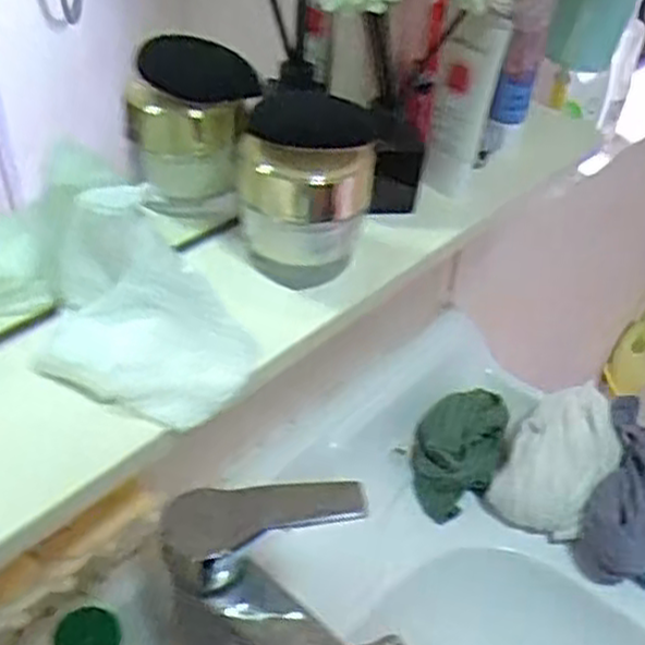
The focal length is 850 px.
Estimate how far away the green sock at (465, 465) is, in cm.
78.1
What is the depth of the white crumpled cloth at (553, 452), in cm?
75.6
